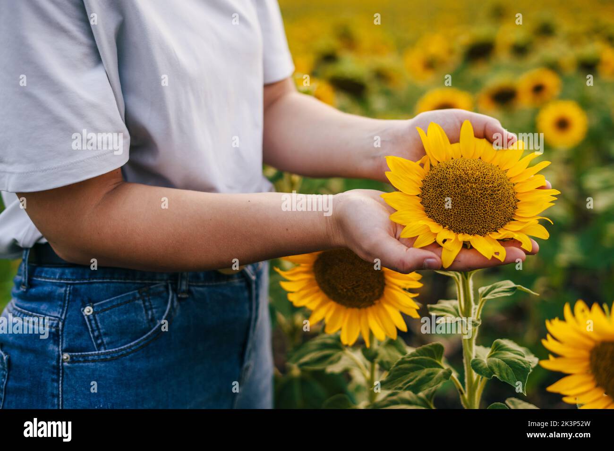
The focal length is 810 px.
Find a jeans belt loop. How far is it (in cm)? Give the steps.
Pixel: (24, 269)
Edge pixels: (23, 289), (26, 248)
Apparent span = sqrt((26 - 23)^2 + (289 - 248)^2) = 41 px
True span: about 4.2 cm
Distance from the camera = focal length * true span / apparent span = 810 * 4.2 / 41 = 83.0 cm
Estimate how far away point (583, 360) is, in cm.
79.9
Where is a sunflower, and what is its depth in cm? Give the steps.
Pixel: (468, 194)
Edge pixels: (390, 182), (552, 204)
Apparent span = sqrt((552 - 390)^2 + (204 - 182)^2) = 163 px
True span: about 15.5 cm
Distance from the camera = focal length * true span / apparent span = 810 * 15.5 / 163 = 77.0 cm
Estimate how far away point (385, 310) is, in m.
0.875
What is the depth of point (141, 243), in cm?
75.4
